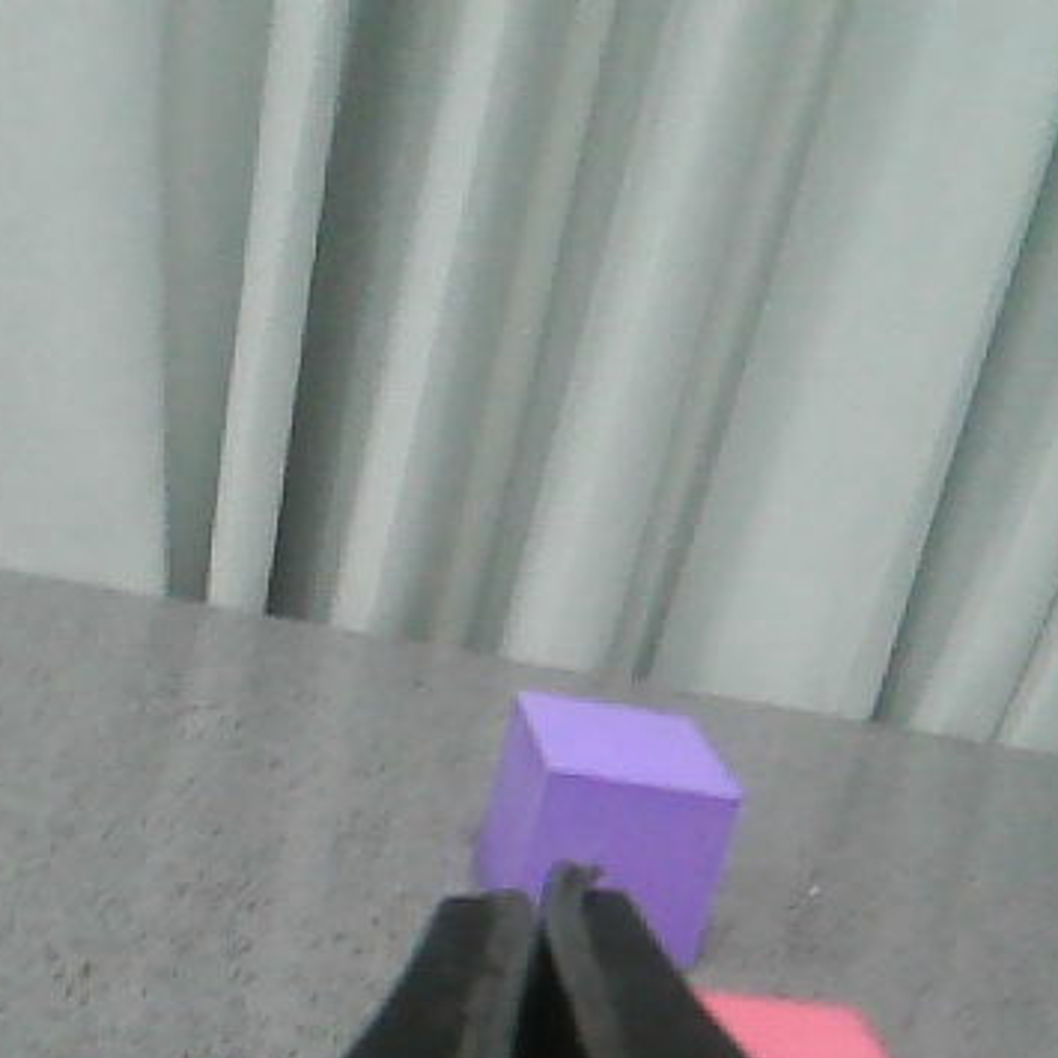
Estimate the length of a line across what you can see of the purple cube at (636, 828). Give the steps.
True size: about 7.6 cm
Opposite edges: (494, 787), (726, 854)
Size in the image = sqrt((726 - 494)^2 + (854 - 787)^2) = 241 px
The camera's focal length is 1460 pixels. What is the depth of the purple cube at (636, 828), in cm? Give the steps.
Depth = focal length * true size / size in the image = 1460 * 7.6 / 241 = 46.0 cm
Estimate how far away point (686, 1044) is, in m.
0.091
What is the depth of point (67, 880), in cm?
41.3
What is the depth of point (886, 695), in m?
0.753
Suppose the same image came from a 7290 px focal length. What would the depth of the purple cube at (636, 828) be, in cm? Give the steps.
Depth = focal length * true size / size in the image = 7290 * 7.6 / 241 = 229.9 cm
